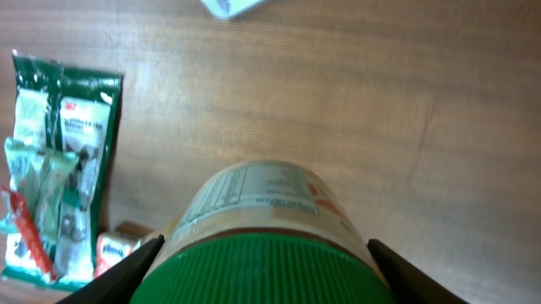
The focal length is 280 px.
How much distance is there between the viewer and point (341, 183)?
0.31 meters

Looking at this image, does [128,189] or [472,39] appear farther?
[128,189]

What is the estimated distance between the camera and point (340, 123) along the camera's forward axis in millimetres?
298

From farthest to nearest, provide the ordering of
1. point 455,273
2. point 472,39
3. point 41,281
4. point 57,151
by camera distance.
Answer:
point 41,281 > point 57,151 > point 455,273 > point 472,39

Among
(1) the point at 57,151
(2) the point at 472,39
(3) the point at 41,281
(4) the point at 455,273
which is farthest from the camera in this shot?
(3) the point at 41,281

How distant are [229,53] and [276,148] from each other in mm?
116

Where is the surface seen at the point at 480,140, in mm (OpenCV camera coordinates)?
(209, -12, 280)

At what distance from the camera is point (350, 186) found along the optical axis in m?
0.30

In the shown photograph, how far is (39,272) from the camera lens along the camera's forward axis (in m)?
0.36

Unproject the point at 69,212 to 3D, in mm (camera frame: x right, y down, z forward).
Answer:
(-252, 75, 344)

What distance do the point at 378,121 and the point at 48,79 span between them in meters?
0.39

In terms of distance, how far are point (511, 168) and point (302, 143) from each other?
20.8 centimetres

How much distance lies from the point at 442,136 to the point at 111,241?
386mm

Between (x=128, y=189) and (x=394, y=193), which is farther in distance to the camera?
(x=128, y=189)

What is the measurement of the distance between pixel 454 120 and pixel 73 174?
432 mm

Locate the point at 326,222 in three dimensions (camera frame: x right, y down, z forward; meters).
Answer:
(0.015, 0.019, 0.075)

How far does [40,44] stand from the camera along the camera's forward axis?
33.9 cm

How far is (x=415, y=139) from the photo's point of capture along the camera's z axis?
28.9 cm

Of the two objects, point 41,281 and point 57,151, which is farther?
point 41,281

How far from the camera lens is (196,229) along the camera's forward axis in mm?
72

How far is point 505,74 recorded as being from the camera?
270mm

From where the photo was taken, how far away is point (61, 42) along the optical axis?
33.5 cm

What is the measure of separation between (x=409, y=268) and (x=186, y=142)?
0.29 m
